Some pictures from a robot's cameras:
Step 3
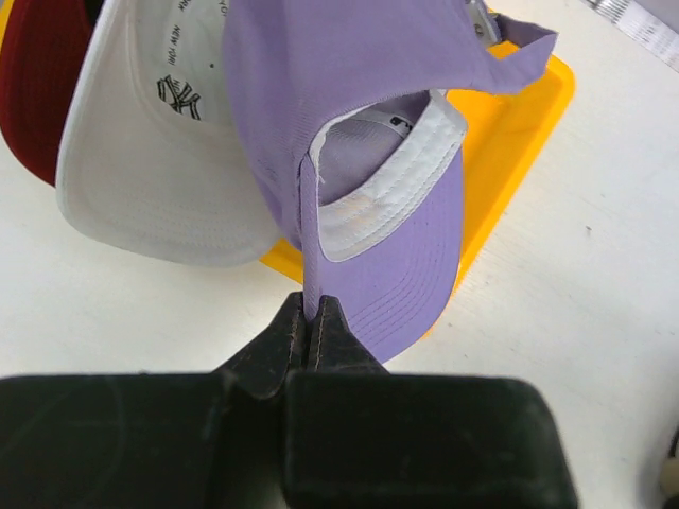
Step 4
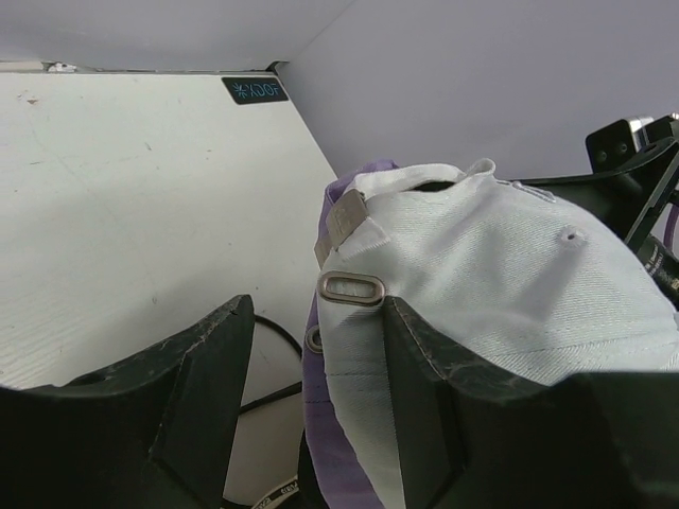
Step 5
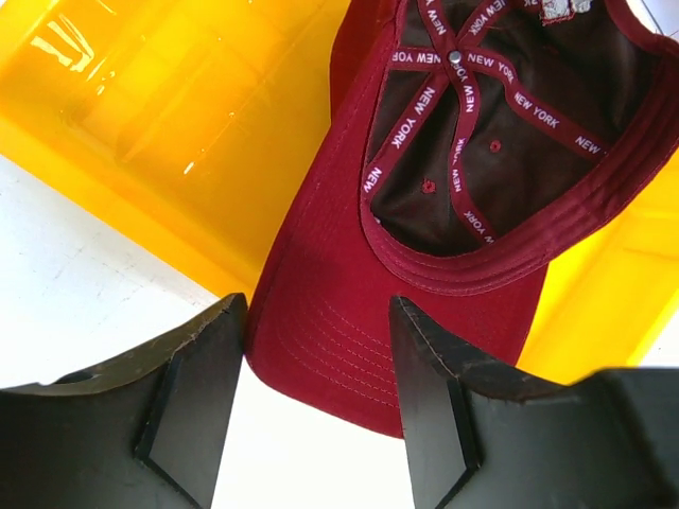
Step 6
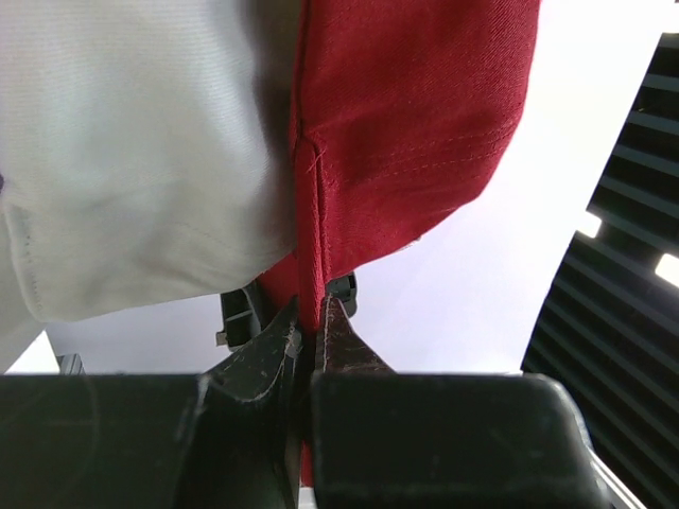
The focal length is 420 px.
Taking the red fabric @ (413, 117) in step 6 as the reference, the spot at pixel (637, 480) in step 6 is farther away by 1748 millimetres.
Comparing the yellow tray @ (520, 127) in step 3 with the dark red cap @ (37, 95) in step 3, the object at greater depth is the yellow tray.
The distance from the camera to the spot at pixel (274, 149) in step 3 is 129 millimetres.
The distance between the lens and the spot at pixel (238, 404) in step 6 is 43 millimetres.
